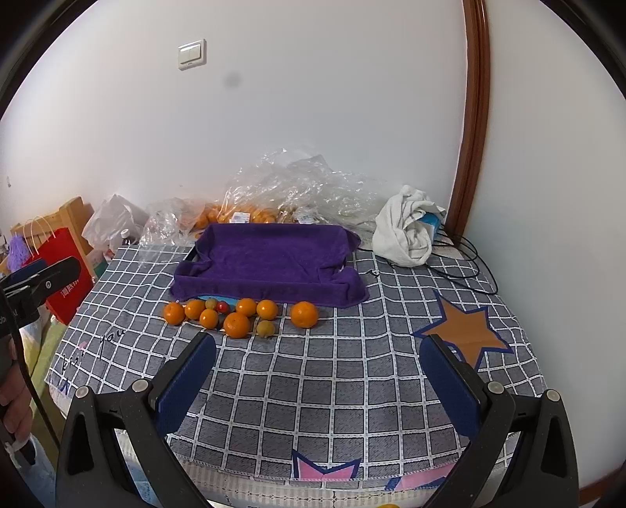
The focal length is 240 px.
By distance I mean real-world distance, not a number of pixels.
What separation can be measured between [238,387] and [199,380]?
9.16 inches

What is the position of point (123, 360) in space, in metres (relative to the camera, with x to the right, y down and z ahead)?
(-0.324, 0.158, 0.281)

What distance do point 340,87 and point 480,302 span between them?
61.2 centimetres

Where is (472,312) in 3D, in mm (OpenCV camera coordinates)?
(295, 88, 387)

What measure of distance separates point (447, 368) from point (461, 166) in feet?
2.354

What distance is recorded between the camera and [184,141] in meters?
0.568

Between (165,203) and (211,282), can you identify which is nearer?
(211,282)

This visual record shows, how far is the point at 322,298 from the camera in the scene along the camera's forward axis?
40.2 centimetres

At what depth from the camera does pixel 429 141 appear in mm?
572

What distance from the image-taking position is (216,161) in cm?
61.5

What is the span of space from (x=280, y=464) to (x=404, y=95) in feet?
2.620

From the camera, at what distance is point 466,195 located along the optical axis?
1.995ft

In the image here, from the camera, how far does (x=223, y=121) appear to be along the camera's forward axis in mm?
546

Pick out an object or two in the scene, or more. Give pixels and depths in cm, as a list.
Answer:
- purple towel-lined tray (270, 258): 50.5 cm

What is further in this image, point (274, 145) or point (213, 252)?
point (274, 145)

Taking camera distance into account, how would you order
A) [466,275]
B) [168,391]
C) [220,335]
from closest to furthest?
[168,391] < [220,335] < [466,275]

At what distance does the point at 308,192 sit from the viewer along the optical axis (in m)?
0.613

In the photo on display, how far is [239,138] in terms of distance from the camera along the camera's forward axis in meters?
0.579
